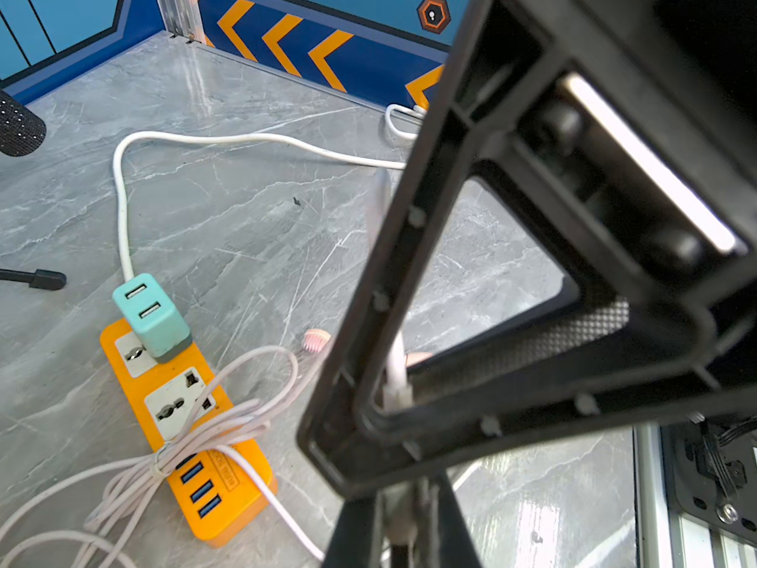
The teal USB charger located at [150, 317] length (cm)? About 5.6 centimeters.
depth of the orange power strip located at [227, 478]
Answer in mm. About 243 millimeters.
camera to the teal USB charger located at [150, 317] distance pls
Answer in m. About 0.251 meters.
